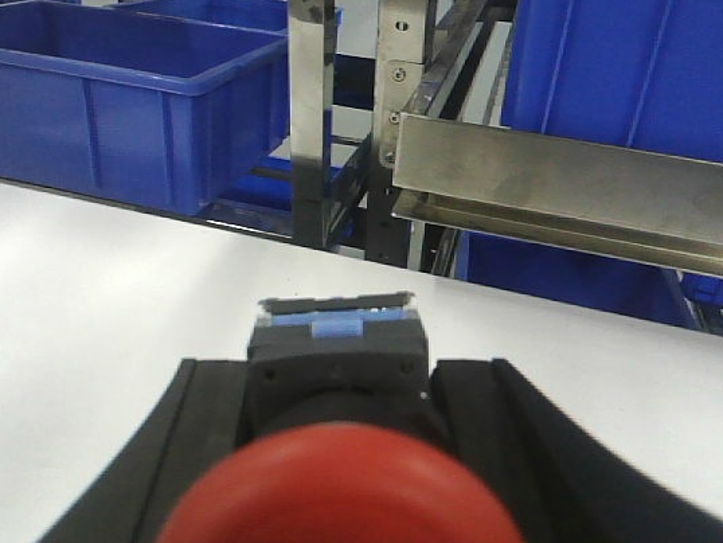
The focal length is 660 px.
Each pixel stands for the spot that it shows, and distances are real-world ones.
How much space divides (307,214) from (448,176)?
0.248 metres

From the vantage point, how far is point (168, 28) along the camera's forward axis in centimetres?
103.6

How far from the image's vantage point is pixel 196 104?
73.1cm

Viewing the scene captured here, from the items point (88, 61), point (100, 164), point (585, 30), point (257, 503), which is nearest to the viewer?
point (257, 503)

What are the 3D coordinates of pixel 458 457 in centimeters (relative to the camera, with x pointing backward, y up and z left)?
(-9.9, -2.7, -1.4)

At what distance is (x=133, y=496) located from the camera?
84 mm

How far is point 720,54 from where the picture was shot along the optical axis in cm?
48.8

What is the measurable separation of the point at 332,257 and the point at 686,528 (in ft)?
2.015

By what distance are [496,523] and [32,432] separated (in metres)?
0.525

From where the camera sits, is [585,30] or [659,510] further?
[585,30]

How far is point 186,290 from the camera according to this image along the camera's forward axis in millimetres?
638

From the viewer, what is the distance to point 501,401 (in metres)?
0.111

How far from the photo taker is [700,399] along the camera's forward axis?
0.569 m

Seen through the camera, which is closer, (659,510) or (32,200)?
(659,510)

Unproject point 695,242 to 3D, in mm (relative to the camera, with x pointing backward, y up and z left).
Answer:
(-573, 25, -282)

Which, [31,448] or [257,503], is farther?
[31,448]

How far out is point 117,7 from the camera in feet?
3.639

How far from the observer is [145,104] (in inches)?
29.06

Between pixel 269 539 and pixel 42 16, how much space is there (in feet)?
4.027

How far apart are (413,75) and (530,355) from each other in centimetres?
29.5

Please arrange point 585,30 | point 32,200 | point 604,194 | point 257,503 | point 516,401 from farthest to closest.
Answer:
point 32,200 > point 604,194 > point 585,30 > point 516,401 > point 257,503

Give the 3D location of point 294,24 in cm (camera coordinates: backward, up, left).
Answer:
(-63.3, 24.0, 6.5)
